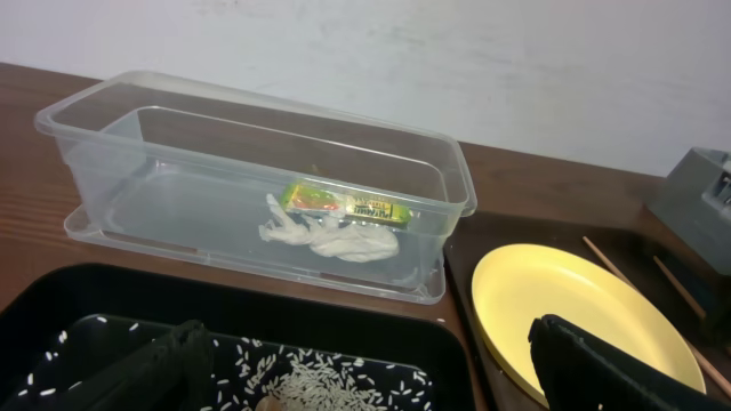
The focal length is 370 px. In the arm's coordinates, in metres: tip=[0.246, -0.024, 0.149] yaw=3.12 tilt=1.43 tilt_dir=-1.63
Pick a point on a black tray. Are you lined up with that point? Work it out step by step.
Black tray: at (80, 292)
Going straight down, the gripper lands: below the picture
Gap right in the picture ≈ -0.157 m
Gap up in the picture ≈ 0.103 m
Picture right, in the arm's axes = (cos(yaw), sin(yaw)) = (cos(3.12), sin(3.12)) = (-1.000, 0.022)
Picture up, in the arm's axes = (-sin(yaw), cos(yaw)) = (-0.022, -1.000)
Move = gap right * picture right + gap up * picture up = -0.157 * (-1.000, 0.022) + 0.103 * (-0.022, -1.000) = (0.155, -0.106) m
Goal = tip + move = (0.246, -0.024) + (0.155, -0.106) = (0.401, -0.130) m
Distance to move = sqrt(0.155^2 + (-0.106)^2) = 0.188 m
Lined up (within 0.02 m)? 0.188 >= 0.02, so no
